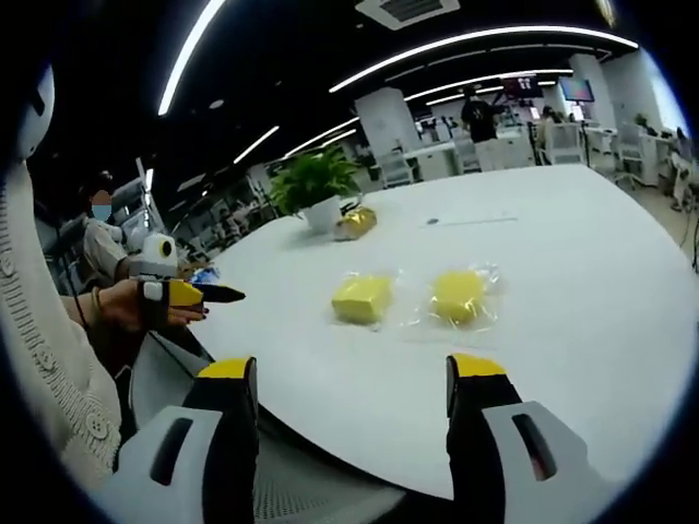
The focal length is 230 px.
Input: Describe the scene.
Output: A wide fisheye view shows a white table in an open office, with gripper jaws tipped in yellow in the foreground. On the table are yellow items in clear wrapping, a potted green plant and a shiny gold-coloured item. People, desks and chairs are visible in the background.
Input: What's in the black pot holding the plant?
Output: The pot is white, not black; it holds a leafy green plant.
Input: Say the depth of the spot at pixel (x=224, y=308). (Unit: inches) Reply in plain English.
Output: The camera is 25.7 inches from the spot at pixel (x=224, y=308).
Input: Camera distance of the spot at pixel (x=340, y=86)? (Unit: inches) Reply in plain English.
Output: Its depth is about 141.6 inches.
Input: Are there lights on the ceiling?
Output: Yes, long bright strip lights run across the ceiling.
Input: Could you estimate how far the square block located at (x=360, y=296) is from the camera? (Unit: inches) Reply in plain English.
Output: Maybe 14.6 inches.
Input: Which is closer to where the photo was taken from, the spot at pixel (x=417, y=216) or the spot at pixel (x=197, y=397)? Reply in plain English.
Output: The spot at pixel (x=197, y=397) sits closer.
